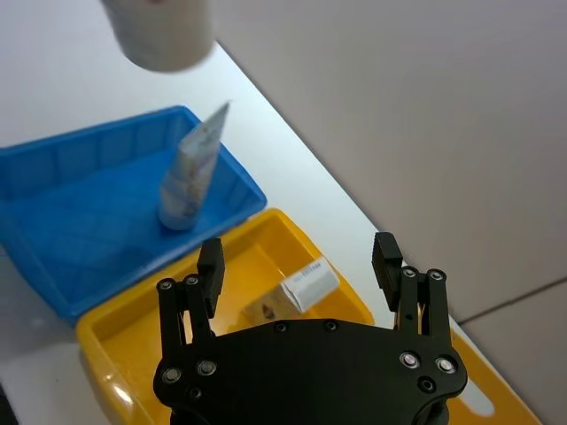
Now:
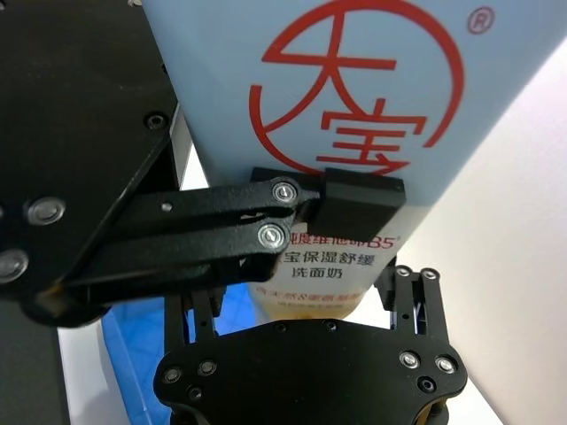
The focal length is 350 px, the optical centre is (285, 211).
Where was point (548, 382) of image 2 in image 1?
[429, 212]
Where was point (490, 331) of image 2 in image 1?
[386, 180]
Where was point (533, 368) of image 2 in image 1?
[418, 204]
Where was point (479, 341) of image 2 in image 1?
[378, 191]
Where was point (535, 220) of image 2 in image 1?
[420, 63]
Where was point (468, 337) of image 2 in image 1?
[368, 190]
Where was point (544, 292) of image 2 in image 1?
[427, 133]
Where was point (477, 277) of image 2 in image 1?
[374, 131]
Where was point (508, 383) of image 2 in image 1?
[400, 223]
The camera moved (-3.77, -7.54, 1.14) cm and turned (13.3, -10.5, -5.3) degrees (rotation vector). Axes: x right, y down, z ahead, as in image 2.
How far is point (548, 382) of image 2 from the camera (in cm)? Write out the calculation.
Same point in image 1: (429, 212)
Lens distortion: small
Without the rotation = (429, 212) rotated by (-13.3, 10.5, 5.3) degrees = (513, 318)
Shift in y = 318 - 382 = -64 px
Pixels from centre = 318 - 211 = 107 px
Depth = (focal length * move down - pixels from centre * move ahead) / shift = (350 * (-7.54) - 107 * 1.14) / (-64) = (-2639 - 121.98) / (-64) = -2760.98 / (-64) = 43.1 cm
